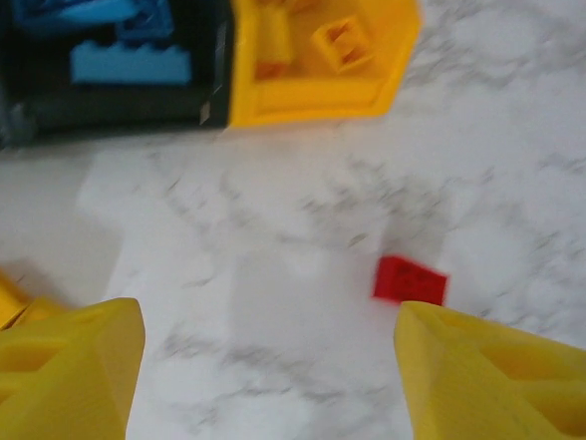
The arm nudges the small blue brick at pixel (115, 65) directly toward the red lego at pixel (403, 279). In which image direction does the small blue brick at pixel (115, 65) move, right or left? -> right
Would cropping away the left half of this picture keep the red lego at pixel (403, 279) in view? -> yes
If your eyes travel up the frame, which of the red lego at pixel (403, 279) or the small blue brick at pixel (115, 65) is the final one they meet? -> the small blue brick
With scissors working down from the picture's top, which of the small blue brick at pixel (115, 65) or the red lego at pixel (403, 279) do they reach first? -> the small blue brick
